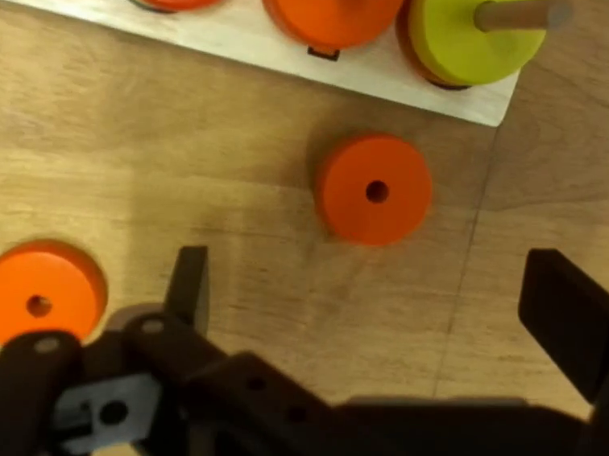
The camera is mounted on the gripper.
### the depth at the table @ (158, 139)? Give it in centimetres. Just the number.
18.5

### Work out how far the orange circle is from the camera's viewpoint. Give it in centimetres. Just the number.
18.4

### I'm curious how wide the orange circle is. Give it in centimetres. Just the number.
3.8

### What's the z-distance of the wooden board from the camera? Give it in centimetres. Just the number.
16.8

